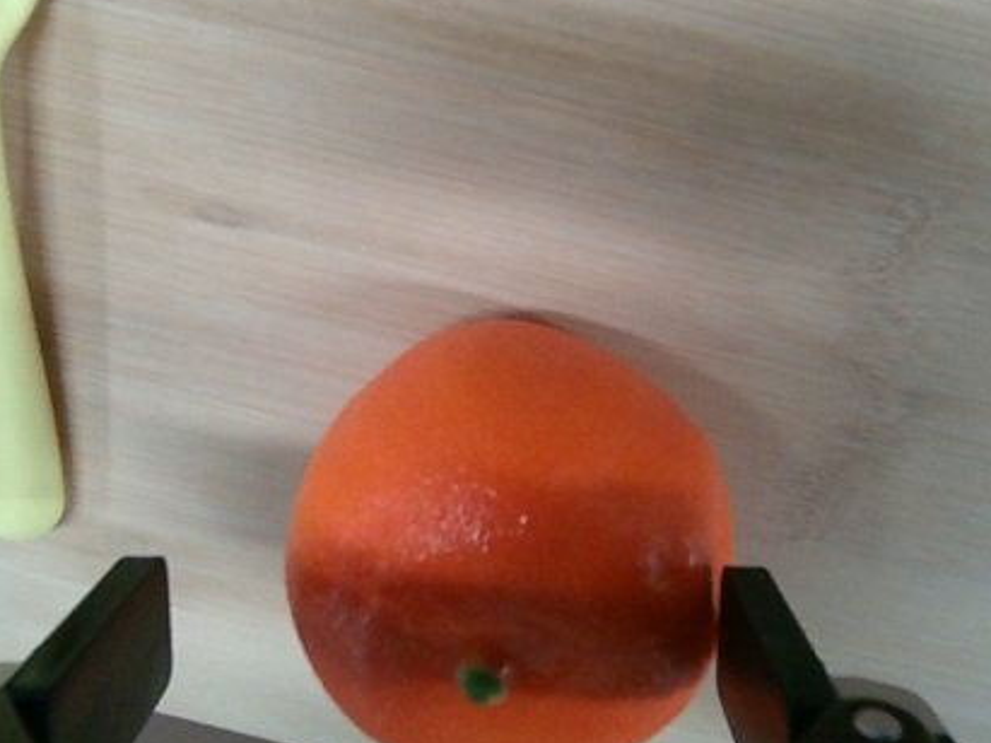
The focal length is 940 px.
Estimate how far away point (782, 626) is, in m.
0.129
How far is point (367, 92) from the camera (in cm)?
16.3
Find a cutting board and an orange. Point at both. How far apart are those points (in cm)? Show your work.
Cutting board: at (782, 34), depth ≈ 15.5 cm
Orange: at (509, 541), depth ≈ 13.7 cm
Difference in the image plane ≈ 9.1 cm
Depth difference = 15.5 - 13.7 = 1.8 cm
Distance = sqrt(difference in the image plane^2 + depth difference^2) = sqrt(9.1^2 + 1.8^2) = 9.3 cm
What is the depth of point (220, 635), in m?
0.211
